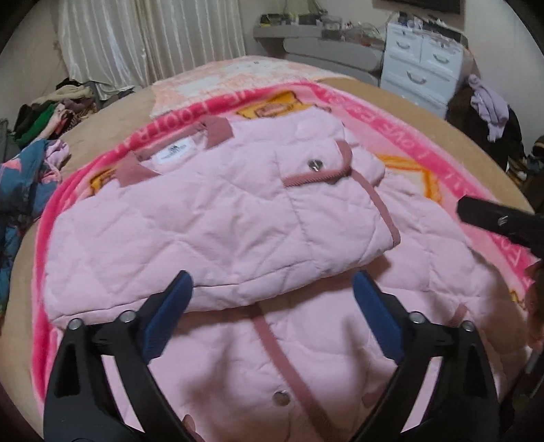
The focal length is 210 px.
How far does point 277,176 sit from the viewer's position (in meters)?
0.192

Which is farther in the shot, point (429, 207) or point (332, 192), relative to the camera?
point (429, 207)

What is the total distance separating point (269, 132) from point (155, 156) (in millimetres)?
232

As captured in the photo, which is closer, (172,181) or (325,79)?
(172,181)

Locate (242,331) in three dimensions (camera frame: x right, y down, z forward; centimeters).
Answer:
(-2.5, 9.4, 16.1)

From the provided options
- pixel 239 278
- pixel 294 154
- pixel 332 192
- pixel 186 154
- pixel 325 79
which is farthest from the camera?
pixel 325 79

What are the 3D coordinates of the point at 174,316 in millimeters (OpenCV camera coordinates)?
(-46, 45, 85)

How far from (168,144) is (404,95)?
4.641 ft

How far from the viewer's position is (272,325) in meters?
0.163

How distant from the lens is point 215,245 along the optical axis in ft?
0.521

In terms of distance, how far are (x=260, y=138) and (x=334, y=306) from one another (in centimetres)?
23.6

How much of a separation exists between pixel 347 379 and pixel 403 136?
0.449 meters

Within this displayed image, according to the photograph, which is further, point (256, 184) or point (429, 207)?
point (429, 207)

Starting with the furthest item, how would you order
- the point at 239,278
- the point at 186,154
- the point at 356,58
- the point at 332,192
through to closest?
1. the point at 356,58
2. the point at 186,154
3. the point at 332,192
4. the point at 239,278

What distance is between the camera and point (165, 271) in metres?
0.142

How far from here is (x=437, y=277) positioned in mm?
164

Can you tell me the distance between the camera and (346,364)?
0.131 metres

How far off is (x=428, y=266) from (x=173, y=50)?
107.08 inches

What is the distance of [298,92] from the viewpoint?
0.490m

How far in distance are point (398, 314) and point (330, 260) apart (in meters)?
0.079

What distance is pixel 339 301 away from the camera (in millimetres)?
169

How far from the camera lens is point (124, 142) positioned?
1.329 feet

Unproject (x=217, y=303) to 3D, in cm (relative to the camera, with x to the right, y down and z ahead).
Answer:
(-4.0, 6.2, 14.5)
